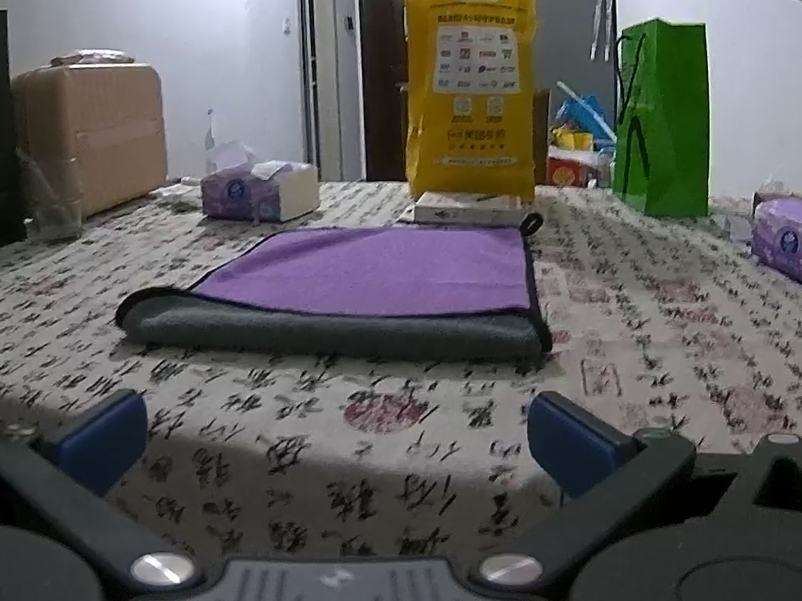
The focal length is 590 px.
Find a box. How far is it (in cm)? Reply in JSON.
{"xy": [278, 190], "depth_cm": 73.3}
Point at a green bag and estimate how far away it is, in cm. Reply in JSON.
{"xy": [663, 121], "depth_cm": 68.1}
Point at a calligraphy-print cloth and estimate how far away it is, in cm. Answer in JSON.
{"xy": [300, 456], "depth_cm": 26.8}
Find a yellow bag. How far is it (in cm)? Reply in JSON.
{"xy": [468, 139], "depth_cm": 78.2}
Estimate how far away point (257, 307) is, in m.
0.42
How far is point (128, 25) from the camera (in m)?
3.16
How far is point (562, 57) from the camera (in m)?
3.01
